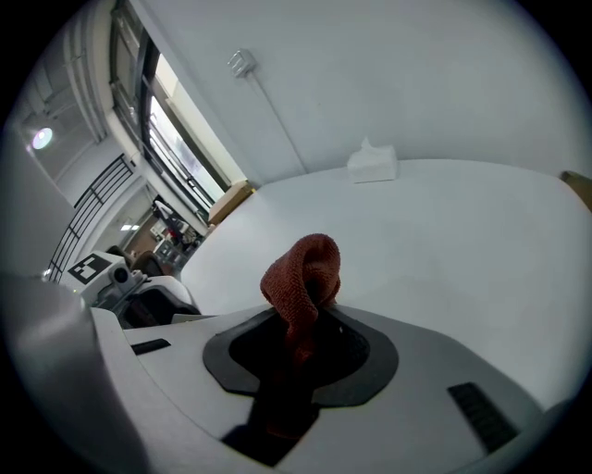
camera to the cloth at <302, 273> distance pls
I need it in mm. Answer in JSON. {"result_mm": 79}
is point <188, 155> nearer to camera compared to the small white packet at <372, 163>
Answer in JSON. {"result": false}
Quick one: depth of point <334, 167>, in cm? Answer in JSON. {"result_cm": 49.2}
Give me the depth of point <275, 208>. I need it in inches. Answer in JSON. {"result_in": 16.9}
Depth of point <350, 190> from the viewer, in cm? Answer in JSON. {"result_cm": 30.4}
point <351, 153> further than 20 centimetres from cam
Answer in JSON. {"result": true}
